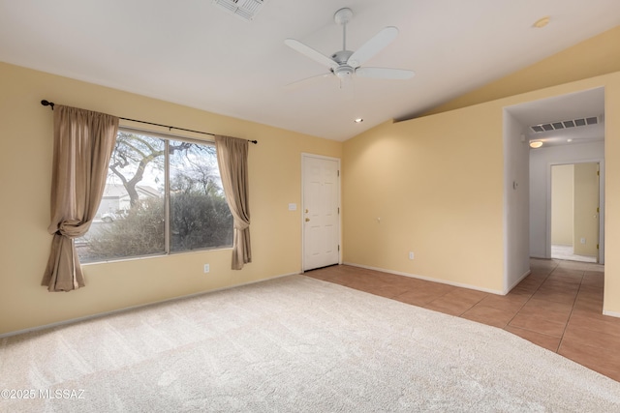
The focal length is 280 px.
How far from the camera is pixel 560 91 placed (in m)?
3.38

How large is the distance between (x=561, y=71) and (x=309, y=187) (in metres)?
4.06

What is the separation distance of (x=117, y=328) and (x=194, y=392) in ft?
5.05

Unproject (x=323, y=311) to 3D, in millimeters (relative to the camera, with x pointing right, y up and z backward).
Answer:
(155, -1255, -3301)

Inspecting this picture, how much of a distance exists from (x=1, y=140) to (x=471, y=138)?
5.59 m

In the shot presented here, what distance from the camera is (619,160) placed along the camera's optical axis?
120 inches

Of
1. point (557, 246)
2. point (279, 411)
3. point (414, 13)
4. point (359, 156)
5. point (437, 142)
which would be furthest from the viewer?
point (557, 246)

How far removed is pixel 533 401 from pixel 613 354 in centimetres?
122

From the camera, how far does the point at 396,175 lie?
5.05 m

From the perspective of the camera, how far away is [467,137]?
4164 mm

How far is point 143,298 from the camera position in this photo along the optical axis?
3488 mm

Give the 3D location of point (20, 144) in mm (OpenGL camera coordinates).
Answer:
(-2888, 619, -2773)

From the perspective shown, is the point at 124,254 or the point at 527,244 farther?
the point at 527,244

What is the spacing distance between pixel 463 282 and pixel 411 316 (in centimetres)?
164

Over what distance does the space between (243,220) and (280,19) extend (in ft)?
8.92

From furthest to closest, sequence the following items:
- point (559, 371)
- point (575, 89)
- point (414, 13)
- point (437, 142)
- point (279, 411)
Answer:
1. point (437, 142)
2. point (575, 89)
3. point (414, 13)
4. point (559, 371)
5. point (279, 411)

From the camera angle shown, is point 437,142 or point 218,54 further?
point 437,142

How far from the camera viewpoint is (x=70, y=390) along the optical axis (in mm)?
1917

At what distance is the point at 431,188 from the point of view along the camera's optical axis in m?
4.59

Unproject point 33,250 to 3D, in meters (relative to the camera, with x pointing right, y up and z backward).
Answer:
(-2.82, -0.45, -2.84)

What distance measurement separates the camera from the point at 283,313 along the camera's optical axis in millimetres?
3240

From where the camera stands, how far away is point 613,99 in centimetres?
304

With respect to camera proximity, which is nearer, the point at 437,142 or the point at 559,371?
the point at 559,371
